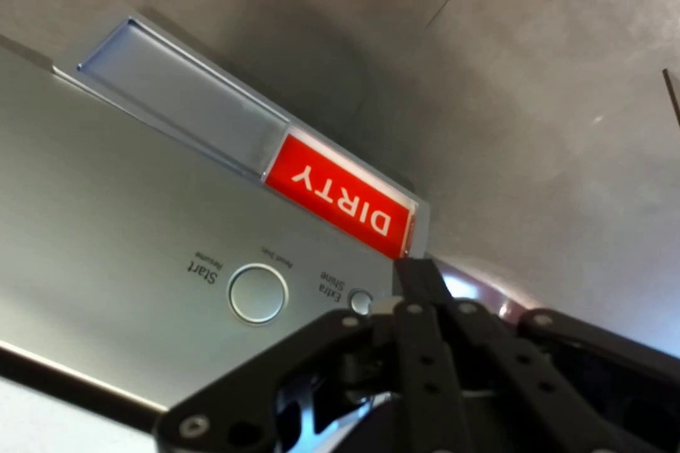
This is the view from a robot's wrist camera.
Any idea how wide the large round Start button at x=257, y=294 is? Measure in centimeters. 2.2cm
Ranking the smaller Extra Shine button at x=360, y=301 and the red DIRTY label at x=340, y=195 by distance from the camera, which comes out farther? the red DIRTY label
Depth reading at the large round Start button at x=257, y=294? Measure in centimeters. 17.4cm
